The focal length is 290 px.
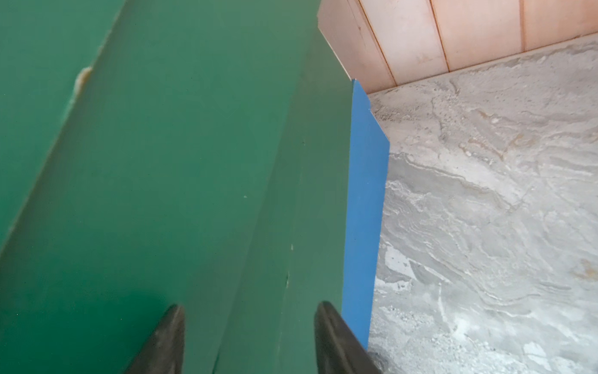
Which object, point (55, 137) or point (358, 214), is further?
point (358, 214)

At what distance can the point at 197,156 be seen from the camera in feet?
0.33

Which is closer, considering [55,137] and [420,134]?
[55,137]

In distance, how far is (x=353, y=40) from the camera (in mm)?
390

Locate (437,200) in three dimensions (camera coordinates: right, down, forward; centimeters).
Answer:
(14.4, 1.1, 33.9)

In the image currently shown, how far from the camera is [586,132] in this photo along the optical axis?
29.5cm

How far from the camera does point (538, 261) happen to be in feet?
0.93

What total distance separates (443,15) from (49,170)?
40.5 centimetres

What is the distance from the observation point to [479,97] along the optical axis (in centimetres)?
35.3

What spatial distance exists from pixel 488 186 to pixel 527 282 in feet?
0.27

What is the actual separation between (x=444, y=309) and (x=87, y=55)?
33.1cm

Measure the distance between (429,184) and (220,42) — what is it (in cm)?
30.1

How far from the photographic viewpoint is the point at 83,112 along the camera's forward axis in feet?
0.22

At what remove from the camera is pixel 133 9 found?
76mm

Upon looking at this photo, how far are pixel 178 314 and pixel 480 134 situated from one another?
35.1 centimetres

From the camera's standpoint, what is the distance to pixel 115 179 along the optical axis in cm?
7.7

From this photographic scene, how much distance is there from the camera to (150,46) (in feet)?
0.27

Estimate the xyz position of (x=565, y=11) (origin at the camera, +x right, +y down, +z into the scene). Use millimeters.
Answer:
(267, -169, 326)

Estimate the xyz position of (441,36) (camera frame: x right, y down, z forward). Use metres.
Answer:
(0.170, -0.173, 0.368)

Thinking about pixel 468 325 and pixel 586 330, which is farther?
pixel 468 325

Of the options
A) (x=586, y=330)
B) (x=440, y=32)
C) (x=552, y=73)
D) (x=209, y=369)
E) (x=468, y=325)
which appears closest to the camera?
(x=209, y=369)

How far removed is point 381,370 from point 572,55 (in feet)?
1.12

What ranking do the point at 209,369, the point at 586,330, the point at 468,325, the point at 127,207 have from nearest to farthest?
the point at 127,207, the point at 209,369, the point at 586,330, the point at 468,325
